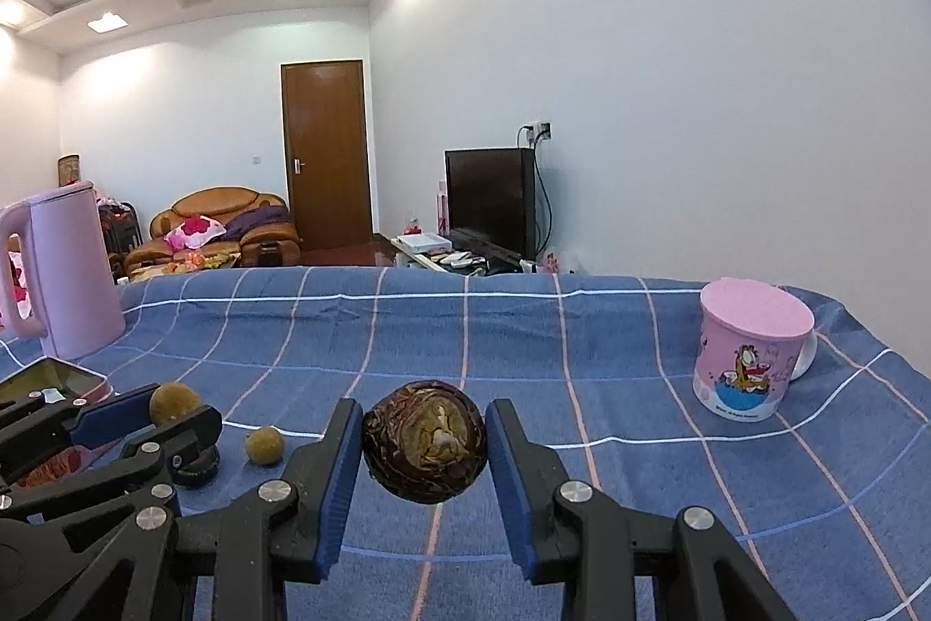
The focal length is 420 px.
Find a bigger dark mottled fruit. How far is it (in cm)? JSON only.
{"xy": [425, 440], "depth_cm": 10.8}
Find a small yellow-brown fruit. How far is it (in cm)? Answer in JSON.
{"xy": [174, 399], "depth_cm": 15.8}
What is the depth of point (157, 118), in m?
3.415
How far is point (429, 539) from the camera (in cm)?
19.0
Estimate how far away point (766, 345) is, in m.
0.215
